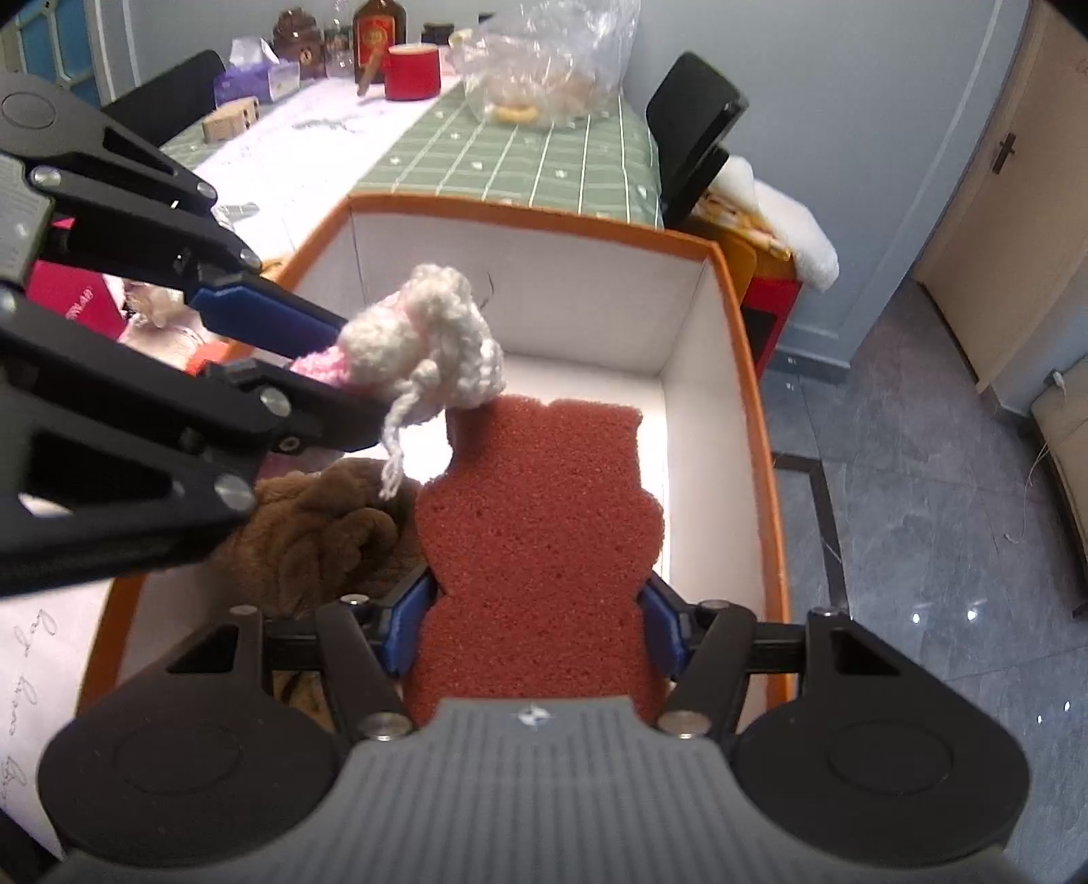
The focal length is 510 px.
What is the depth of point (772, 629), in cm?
8.8
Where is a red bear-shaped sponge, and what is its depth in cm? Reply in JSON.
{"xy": [536, 516], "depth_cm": 13.4}
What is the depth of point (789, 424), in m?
1.321
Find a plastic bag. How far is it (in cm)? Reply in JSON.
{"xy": [551, 61], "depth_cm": 51.8}
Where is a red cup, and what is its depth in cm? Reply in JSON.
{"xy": [411, 71], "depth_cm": 59.9}
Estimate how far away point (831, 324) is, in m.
1.284
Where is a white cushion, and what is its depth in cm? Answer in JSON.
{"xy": [781, 211], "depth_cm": 80.4}
